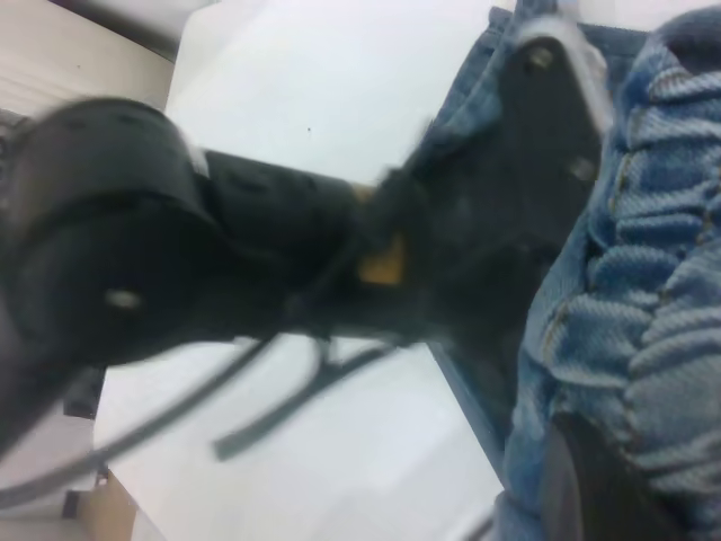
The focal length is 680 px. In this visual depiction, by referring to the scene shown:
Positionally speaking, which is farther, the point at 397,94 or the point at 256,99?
the point at 256,99

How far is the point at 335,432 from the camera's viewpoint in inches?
20.36

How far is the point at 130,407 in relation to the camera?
85.5 cm

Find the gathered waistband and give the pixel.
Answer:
[665,338]

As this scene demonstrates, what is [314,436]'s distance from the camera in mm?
538

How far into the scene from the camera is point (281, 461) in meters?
0.570

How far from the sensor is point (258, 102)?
701mm

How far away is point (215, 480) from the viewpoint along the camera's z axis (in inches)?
25.70

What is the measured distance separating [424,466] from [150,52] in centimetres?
83.4

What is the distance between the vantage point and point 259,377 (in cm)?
61.9

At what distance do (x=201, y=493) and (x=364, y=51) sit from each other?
0.439 meters

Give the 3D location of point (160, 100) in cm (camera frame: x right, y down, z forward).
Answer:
(-29.3, -26.6, 104.1)

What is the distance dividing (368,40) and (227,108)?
0.831 ft

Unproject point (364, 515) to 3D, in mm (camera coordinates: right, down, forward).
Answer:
(7, 166, 477)

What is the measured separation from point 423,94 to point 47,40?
2.222 ft

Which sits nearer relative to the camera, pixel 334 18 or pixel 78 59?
pixel 334 18

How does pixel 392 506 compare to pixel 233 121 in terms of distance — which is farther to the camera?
pixel 233 121

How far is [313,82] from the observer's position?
2.036ft
